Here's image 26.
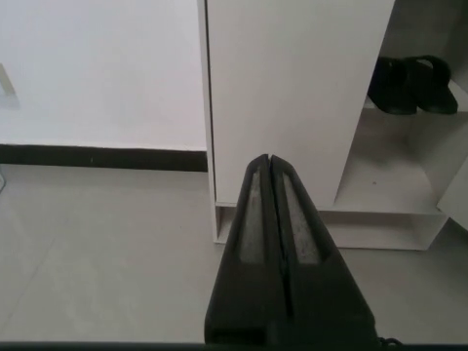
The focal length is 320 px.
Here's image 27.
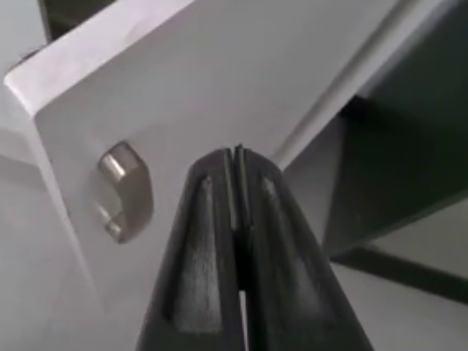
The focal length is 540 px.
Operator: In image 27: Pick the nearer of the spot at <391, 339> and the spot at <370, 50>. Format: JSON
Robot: {"result": "spot at <370, 50>"}
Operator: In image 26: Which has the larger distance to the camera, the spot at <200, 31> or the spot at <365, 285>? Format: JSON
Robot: {"result": "spot at <365, 285>"}
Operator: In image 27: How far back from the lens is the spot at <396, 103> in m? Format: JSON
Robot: {"result_m": 0.868}
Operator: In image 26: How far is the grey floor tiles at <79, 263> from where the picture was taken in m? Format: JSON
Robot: {"result_m": 0.825}
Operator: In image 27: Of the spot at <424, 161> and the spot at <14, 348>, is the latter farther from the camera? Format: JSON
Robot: {"result": true}
